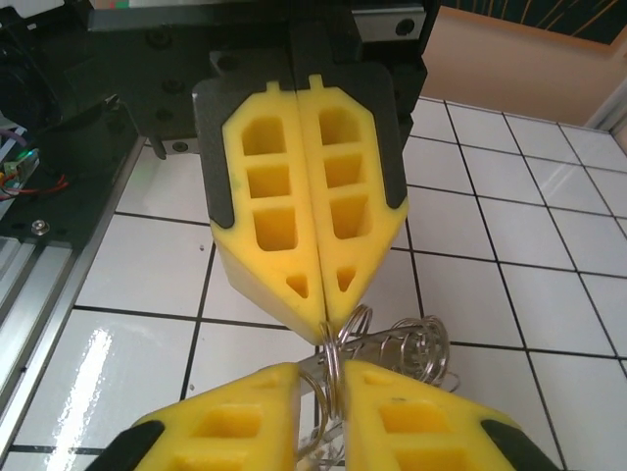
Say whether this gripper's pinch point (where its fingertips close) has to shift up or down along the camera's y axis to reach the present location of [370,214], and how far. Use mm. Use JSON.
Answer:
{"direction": "up", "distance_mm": 41}

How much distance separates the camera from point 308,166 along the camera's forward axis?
0.097 metres

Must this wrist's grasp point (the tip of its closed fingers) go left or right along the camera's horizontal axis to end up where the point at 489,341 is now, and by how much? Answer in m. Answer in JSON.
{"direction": "right", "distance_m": 0.162}

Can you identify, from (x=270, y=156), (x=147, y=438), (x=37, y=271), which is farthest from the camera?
(x=37, y=271)

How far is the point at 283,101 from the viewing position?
9.7 centimetres

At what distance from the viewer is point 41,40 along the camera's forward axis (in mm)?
265

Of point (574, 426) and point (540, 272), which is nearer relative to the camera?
point (574, 426)

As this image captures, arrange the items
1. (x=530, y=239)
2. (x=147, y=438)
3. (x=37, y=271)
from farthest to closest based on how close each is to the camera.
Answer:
(x=530, y=239) > (x=37, y=271) > (x=147, y=438)

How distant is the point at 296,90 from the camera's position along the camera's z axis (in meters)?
0.098

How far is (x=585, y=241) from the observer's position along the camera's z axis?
46.9 cm

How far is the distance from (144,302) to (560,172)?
0.568m

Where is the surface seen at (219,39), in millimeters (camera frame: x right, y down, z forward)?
(-26, -55, 105)

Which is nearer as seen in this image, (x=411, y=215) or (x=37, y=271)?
(x=37, y=271)

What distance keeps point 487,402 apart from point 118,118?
0.428 m

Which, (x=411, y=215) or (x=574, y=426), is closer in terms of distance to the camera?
(x=574, y=426)

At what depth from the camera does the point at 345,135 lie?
0.344ft

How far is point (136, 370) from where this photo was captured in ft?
0.937

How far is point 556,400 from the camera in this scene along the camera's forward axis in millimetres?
335

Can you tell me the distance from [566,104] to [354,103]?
745mm

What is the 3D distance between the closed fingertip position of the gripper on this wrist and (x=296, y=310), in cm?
1.8

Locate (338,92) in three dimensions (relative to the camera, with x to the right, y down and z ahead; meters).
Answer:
(0.007, -0.038, 0.099)

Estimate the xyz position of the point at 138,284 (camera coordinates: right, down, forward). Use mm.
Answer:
(-148, 38, 327)

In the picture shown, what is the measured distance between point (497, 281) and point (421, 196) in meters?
0.127

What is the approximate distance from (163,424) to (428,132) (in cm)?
54.9

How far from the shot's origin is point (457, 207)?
462mm

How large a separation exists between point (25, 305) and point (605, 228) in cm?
63.6

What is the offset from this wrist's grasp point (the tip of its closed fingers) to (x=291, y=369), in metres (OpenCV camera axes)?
(-0.007, -0.006, -0.009)
